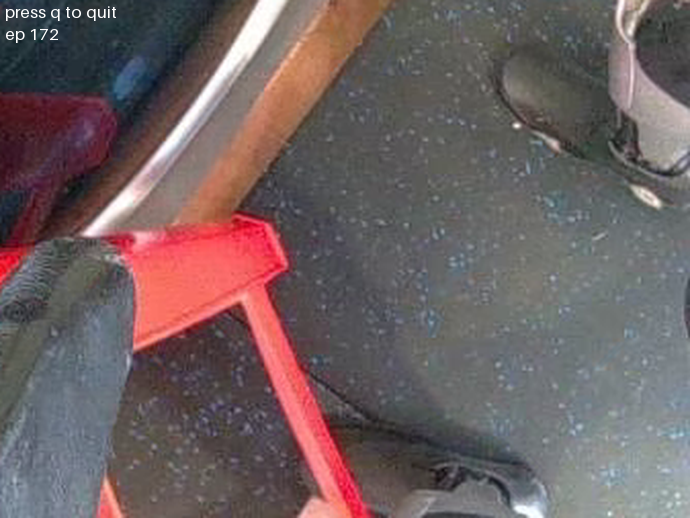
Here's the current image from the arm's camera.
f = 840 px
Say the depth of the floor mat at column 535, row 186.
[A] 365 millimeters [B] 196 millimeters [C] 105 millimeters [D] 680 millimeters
[D] 680 millimeters
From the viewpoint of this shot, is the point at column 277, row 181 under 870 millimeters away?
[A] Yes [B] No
[A] Yes
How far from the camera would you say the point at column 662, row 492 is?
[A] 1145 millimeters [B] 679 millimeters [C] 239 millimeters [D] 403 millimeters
[B] 679 millimeters
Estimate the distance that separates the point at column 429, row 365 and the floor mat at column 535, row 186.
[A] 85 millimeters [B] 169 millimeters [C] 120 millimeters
[B] 169 millimeters
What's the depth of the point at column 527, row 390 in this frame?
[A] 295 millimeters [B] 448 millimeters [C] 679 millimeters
[C] 679 millimeters
